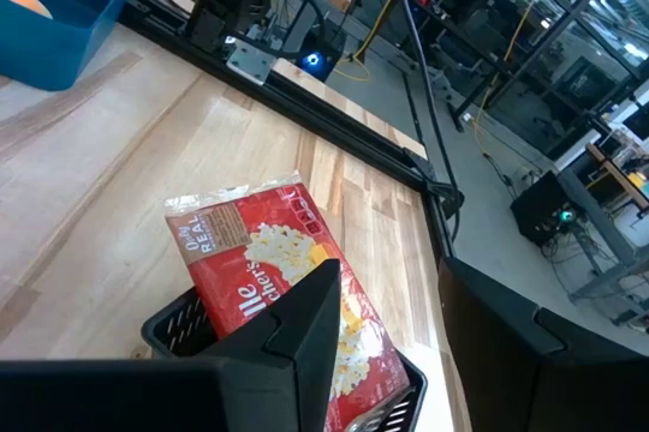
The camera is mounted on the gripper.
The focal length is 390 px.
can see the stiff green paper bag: no
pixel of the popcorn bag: column 280, row 276
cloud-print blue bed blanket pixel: not visible
